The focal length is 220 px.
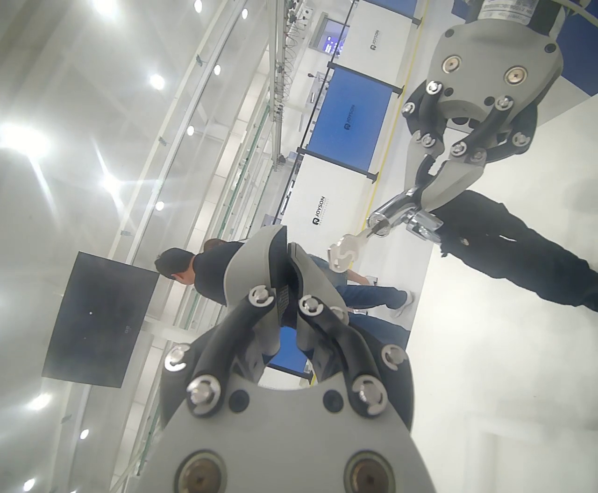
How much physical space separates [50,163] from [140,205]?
1.47 metres

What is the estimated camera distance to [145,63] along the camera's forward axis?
12.001ft

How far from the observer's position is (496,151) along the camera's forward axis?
13.9cm

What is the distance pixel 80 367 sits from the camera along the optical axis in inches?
115.24

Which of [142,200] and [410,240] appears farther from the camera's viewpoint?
[142,200]

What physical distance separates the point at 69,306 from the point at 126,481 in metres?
4.42

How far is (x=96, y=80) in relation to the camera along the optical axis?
312.8 centimetres

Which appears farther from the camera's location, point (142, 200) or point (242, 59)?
point (242, 59)

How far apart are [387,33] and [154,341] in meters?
6.74

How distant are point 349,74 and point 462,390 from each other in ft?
13.13

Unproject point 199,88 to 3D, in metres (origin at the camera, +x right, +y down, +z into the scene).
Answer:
(-1.827, -3.194, 4.355)

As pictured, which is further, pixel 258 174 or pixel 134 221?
pixel 258 174

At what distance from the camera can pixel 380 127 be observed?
320.0cm

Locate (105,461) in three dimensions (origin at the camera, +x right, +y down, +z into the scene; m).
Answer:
(-3.935, 4.560, 4.204)

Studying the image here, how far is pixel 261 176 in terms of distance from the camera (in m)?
6.44

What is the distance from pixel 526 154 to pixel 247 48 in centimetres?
717.9

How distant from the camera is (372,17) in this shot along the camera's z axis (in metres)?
3.22

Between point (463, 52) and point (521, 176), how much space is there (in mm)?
341

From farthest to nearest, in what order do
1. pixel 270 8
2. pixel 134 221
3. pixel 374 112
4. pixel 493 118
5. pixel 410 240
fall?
pixel 270 8
pixel 134 221
pixel 374 112
pixel 410 240
pixel 493 118

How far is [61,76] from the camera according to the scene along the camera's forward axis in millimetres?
2739

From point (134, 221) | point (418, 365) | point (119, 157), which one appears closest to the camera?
point (418, 365)

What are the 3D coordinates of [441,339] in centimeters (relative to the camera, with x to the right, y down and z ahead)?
(27.5, 17.0, 39.8)

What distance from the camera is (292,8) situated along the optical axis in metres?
5.46
